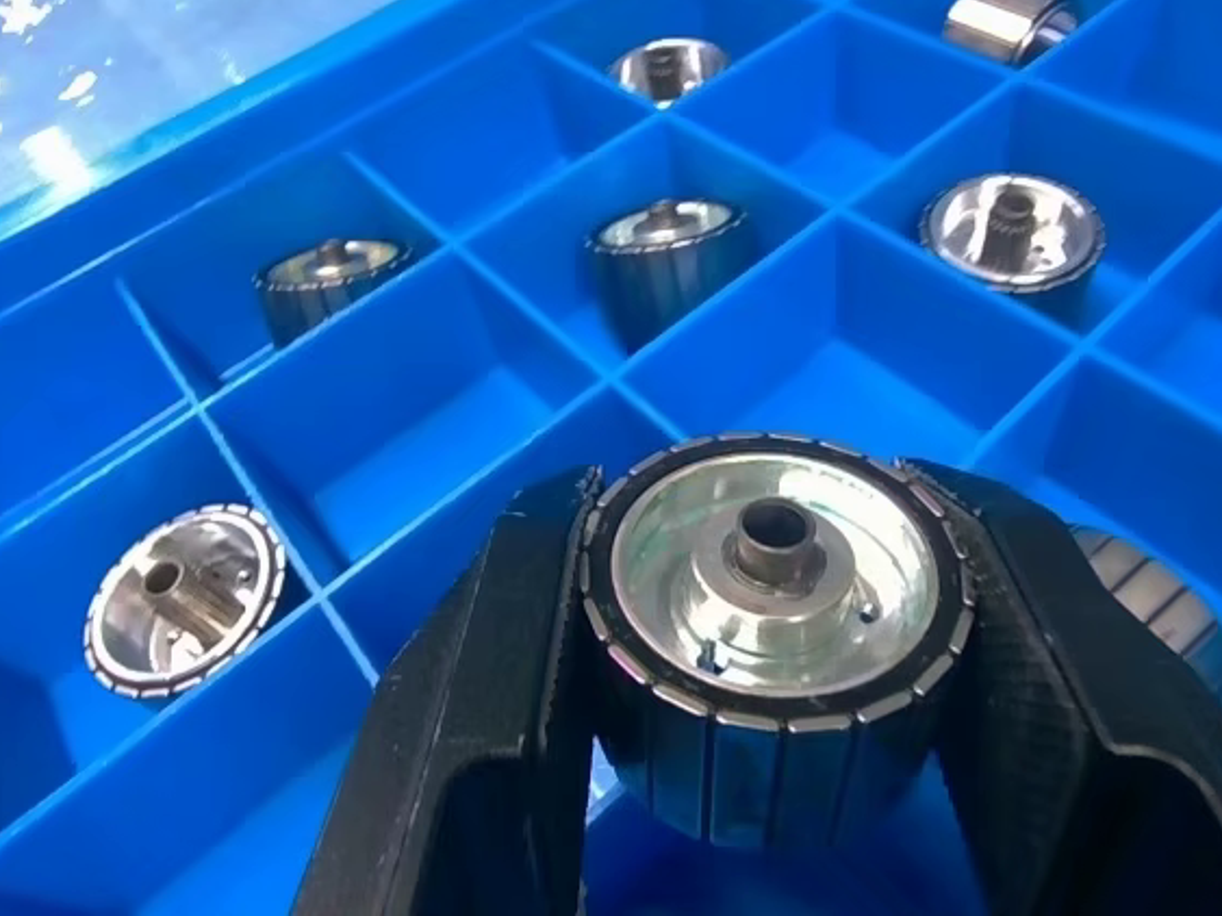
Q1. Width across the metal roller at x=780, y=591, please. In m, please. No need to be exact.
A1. 0.03 m

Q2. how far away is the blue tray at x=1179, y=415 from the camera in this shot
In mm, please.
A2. 131 mm

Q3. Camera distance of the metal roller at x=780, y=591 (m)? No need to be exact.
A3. 0.07 m

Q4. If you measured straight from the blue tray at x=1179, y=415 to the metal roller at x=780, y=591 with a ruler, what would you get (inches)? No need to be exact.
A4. 4 in

